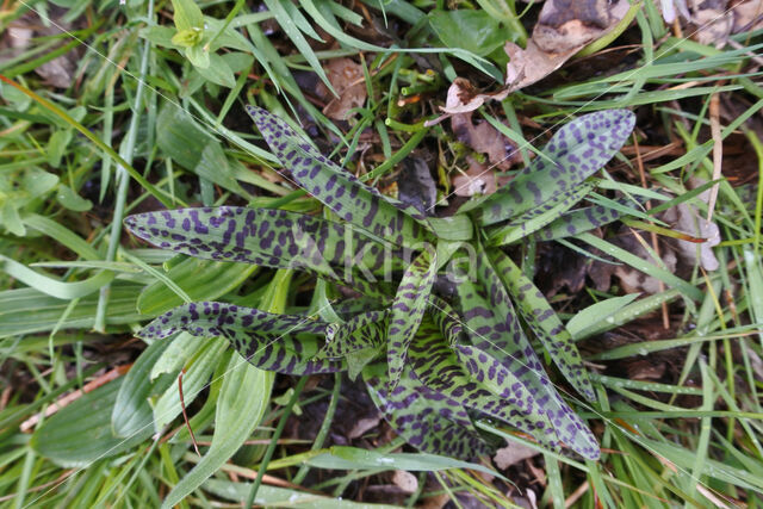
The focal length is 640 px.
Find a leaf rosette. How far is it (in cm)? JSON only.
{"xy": [404, 293], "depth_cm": 24.2}
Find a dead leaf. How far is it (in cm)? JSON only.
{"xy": [345, 87], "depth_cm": 27.1}
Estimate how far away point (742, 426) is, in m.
0.267
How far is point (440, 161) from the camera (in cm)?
27.3
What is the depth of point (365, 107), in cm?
27.1
